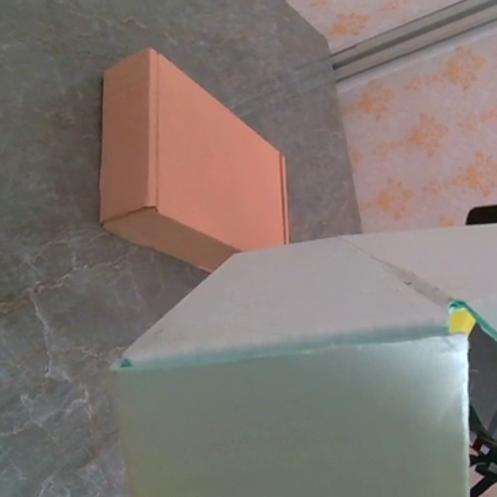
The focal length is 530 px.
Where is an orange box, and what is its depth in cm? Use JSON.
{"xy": [193, 162], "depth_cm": 33.0}
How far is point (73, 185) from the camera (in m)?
0.30
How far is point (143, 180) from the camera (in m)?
0.29
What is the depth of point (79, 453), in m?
0.27
